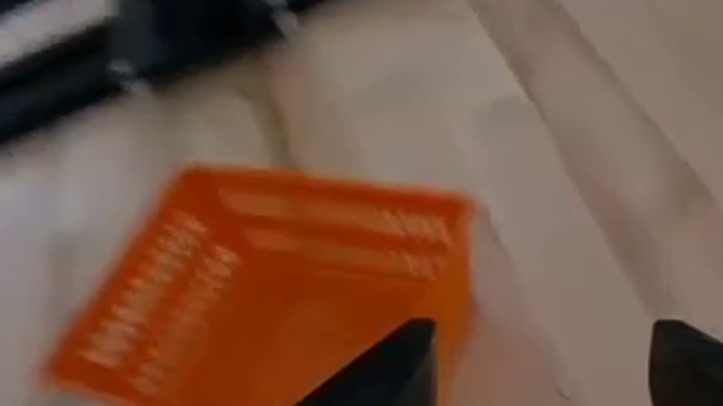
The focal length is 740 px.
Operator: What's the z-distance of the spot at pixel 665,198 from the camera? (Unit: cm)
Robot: About 31.9 cm.
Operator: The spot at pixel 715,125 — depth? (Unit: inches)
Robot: I'd say 13.2 in.
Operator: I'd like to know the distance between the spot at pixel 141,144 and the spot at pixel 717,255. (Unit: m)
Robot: 0.362 m or so.
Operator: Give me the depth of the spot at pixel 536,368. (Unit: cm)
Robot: 29.1 cm or so.
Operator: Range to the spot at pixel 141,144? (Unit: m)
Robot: Roughly 0.502 m from the viewpoint.
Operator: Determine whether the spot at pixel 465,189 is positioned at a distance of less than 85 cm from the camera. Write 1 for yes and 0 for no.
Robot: 1
